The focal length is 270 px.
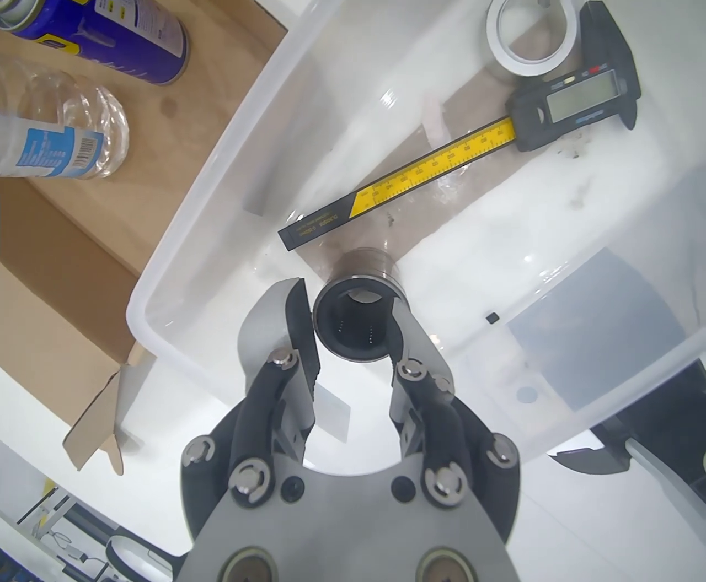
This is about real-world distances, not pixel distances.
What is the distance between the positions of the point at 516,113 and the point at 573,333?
136mm

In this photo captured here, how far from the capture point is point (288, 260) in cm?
20.3

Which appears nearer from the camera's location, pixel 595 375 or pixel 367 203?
pixel 595 375

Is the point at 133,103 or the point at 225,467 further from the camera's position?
the point at 133,103

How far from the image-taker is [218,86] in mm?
163

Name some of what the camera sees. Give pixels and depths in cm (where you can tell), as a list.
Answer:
- clear plastic bin (220, 166)
- blue spray can (128, 39): 11.8 cm
- clear bottle (55, 138)
- short metal cylinder sleeve (360, 265)

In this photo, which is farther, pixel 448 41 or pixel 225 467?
pixel 448 41

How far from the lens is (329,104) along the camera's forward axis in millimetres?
161

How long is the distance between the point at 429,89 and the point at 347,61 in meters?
0.052

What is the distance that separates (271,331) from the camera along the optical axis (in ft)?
0.351

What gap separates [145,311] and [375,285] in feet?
0.362

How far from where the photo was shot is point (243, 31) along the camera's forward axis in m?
0.150

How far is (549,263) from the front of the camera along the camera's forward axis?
0.599ft

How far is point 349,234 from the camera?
0.625 feet

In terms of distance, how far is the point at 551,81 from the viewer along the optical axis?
0.429ft

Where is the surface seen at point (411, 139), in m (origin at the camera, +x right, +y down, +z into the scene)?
(0.040, -0.103, 0.164)

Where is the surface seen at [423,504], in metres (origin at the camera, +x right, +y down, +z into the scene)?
(0.017, 0.044, 0.056)

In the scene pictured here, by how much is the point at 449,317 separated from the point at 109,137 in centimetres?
27.0
